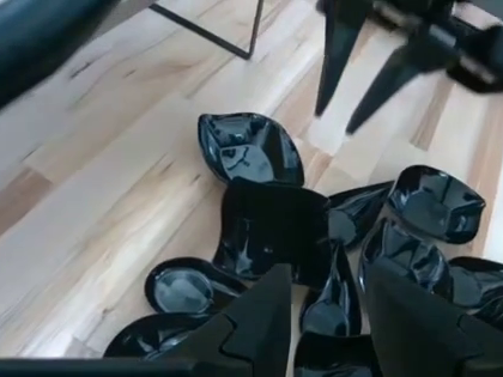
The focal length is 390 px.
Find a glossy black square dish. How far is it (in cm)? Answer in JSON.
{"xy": [273, 213], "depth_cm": 31.4}
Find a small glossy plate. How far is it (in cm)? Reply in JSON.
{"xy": [247, 143], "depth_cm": 34.8}
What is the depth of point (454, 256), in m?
0.373
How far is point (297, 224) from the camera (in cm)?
31.5
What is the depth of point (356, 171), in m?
0.399
